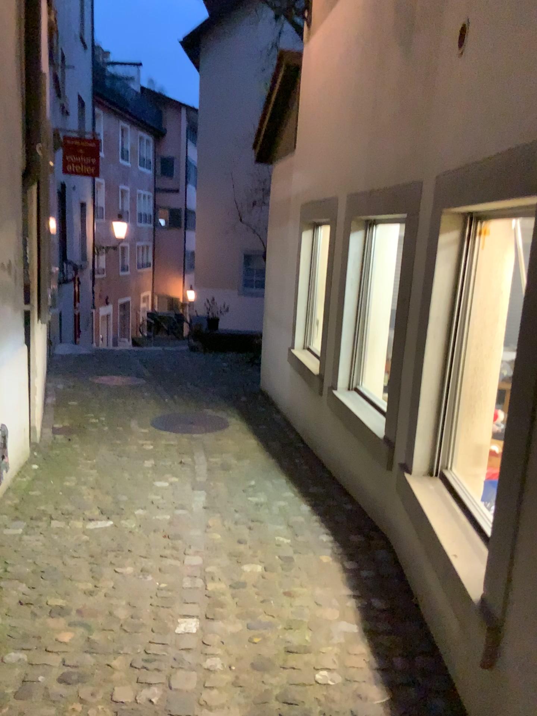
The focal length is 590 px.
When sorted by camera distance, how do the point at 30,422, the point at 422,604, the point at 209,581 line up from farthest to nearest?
the point at 30,422 → the point at 209,581 → the point at 422,604

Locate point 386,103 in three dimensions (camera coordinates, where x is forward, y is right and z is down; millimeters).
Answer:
(3162, 639, -1329)

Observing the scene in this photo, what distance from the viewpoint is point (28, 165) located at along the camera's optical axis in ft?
12.4

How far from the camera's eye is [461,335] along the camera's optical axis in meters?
2.56

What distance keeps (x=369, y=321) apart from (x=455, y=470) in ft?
4.94

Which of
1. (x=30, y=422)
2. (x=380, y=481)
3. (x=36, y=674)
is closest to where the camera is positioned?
(x=36, y=674)

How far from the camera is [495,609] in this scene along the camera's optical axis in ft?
5.28

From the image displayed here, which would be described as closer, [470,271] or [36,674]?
[36,674]

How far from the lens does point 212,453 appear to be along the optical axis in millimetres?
4309

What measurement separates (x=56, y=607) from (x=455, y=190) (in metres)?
2.21

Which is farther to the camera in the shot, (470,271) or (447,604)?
(470,271)

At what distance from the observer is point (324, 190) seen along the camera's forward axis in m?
4.43

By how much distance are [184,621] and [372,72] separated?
3.02 metres

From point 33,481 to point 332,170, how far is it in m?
2.88

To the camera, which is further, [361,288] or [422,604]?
[361,288]

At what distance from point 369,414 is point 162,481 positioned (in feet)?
4.48

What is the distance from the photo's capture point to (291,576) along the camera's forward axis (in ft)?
8.41

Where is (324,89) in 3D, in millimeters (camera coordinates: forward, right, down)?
(4496, 437, -1996)

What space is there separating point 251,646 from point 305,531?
991mm

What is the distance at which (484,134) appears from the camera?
1.94 m

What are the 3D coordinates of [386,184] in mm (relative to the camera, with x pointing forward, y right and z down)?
(3158, 638, -891)

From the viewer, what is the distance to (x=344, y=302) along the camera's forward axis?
4090mm

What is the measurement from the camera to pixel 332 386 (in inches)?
164
